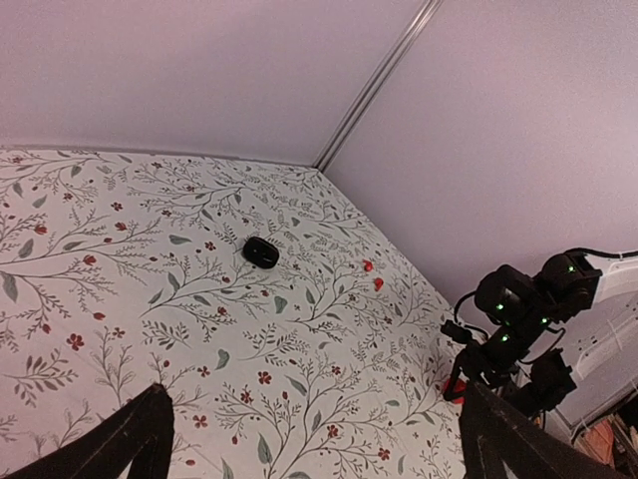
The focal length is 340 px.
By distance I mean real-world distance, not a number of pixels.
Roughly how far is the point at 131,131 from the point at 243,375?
442mm

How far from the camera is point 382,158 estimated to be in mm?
881

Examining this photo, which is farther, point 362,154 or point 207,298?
point 362,154

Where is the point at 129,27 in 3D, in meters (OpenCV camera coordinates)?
(-0.271, -0.300, 0.379)

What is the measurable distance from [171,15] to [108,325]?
1.441 feet

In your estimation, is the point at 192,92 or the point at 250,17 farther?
the point at 192,92

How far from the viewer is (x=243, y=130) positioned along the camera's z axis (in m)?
0.69

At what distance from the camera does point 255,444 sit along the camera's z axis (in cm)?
27.5

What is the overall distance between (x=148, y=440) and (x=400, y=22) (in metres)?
0.93

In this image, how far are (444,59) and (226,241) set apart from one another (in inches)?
27.46

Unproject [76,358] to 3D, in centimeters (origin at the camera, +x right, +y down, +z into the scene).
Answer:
(-21.2, 10.9, 23.5)

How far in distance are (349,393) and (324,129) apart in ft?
2.25

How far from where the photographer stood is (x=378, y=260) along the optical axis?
2.311ft

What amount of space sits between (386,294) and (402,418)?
0.26 meters

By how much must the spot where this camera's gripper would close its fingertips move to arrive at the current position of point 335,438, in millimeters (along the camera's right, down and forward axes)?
(21, 169, 231)

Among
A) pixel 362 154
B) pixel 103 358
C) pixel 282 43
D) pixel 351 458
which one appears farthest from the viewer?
pixel 362 154

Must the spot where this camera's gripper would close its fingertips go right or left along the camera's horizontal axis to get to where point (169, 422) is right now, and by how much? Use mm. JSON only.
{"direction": "left", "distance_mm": 47}

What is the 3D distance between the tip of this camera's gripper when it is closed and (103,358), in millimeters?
257

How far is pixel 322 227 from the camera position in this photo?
68.4cm

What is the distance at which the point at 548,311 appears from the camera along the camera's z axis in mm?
374

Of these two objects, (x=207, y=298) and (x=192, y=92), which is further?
(x=192, y=92)

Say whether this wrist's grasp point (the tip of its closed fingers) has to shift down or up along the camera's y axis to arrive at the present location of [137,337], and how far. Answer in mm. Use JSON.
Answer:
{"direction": "down", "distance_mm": 48}

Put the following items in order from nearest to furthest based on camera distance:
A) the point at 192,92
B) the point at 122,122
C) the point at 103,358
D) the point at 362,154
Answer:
the point at 103,358 → the point at 122,122 → the point at 192,92 → the point at 362,154

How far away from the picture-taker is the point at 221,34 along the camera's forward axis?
0.49m

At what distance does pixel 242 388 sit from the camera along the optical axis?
0.32 metres

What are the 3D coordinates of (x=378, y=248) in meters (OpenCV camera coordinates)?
(0.139, 0.031, 0.754)

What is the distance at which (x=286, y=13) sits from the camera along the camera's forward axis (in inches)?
21.19
